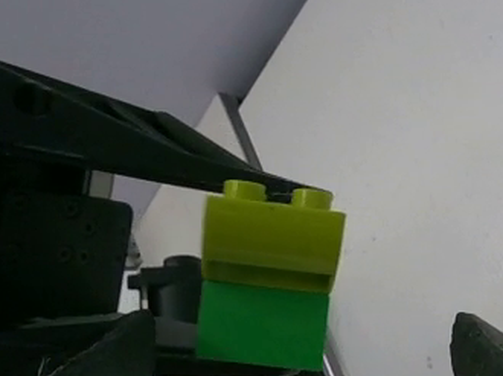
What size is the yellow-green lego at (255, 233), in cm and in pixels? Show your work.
True size ≈ 3.2 cm
Edges: (203, 228), (340, 243)
Apparent size = √((340 - 203)² + (243 - 228)²) = 138 px
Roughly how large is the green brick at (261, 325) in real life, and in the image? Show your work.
True size ≈ 3.1 cm
Edges: (200, 319), (324, 332)
Apparent size = √((324 - 200)² + (332 - 319)²) = 125 px
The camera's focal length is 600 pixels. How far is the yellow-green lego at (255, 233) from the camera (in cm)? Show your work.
Depth = focal length × true size / apparent size = 600 × 3.2 / 138 = 13.9 cm
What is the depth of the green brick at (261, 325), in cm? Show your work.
Depth = focal length × true size / apparent size = 600 × 3.1 / 125 = 14.9 cm
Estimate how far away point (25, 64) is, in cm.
62.1
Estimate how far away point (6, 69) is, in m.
0.145
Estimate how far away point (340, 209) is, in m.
0.553
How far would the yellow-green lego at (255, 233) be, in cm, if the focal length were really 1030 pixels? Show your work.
Depth = focal length × true size / apparent size = 1030 × 3.2 / 138 = 23.9 cm
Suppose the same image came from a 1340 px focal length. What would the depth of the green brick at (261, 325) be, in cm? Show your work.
Depth = focal length × true size / apparent size = 1340 × 3.1 / 125 = 33.2 cm
